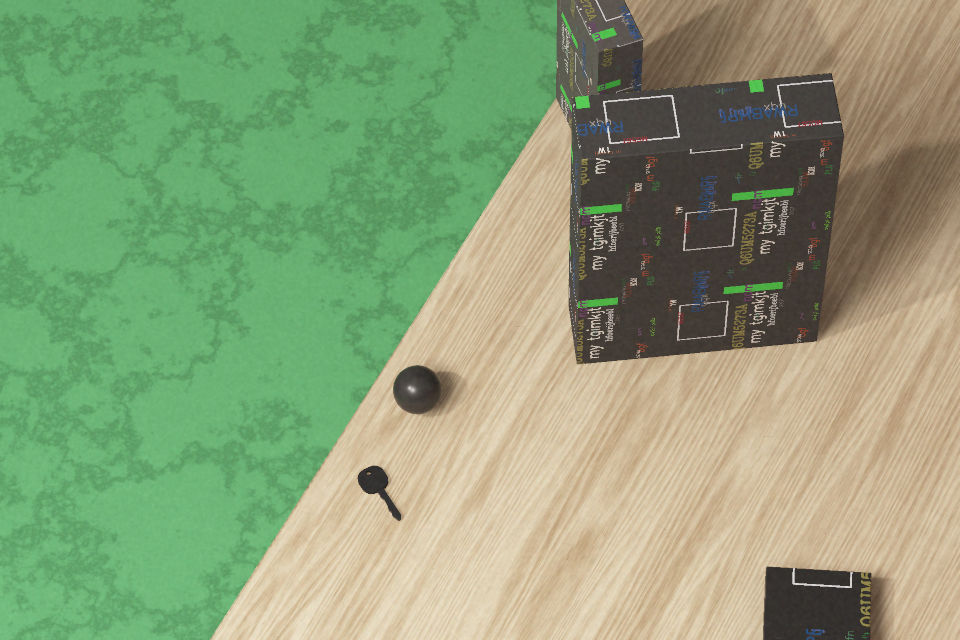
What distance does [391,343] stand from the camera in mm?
3688

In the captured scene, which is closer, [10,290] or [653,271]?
[653,271]

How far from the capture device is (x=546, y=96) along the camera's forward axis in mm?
3855

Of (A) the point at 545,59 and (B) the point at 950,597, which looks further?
(A) the point at 545,59

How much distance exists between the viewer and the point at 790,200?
270.4 cm

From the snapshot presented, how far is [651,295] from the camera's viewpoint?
110.14 inches

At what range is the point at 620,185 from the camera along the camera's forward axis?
8.732ft

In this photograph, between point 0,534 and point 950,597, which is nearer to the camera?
point 950,597

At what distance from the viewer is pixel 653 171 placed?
2.65 m

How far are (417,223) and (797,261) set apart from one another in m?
1.04

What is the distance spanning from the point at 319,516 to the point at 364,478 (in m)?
0.05

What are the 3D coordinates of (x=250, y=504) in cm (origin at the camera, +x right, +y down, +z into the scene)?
(-23.4, 18.8, 358.7)

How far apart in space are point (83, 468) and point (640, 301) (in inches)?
38.70

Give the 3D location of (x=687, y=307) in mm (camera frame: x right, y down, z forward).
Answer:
(166, -10, 2819)

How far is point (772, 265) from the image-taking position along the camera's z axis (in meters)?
2.78

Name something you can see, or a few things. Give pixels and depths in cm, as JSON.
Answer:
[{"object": "ball", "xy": [417, 389], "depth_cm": 282.1}]

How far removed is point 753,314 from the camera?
9.312 ft

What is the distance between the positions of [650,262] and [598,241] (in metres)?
0.06
